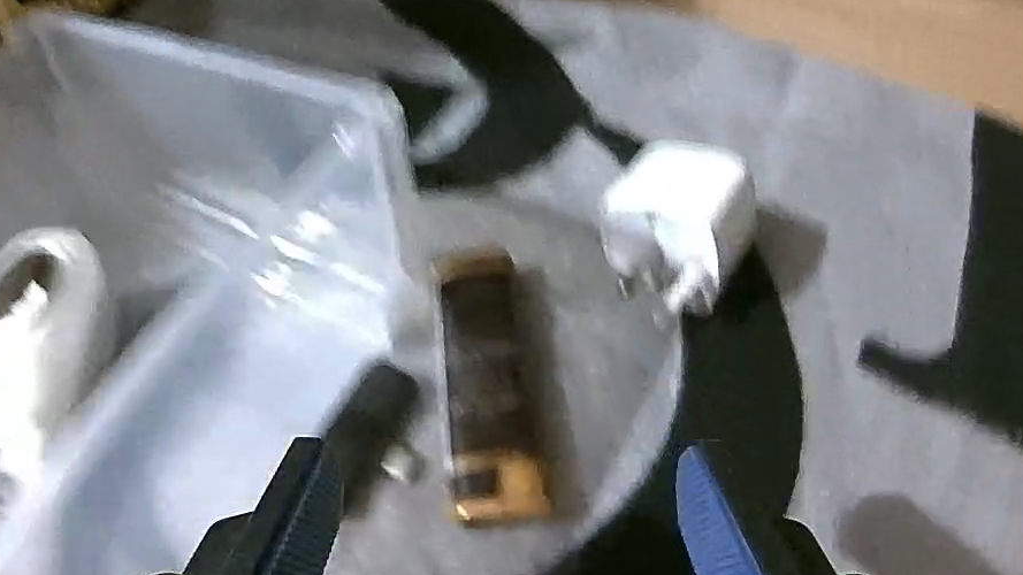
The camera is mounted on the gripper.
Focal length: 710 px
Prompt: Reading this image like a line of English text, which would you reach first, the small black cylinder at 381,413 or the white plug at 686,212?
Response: the small black cylinder

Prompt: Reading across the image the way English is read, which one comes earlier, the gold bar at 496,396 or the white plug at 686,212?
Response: the gold bar

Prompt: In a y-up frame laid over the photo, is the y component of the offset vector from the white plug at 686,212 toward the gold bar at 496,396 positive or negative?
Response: negative

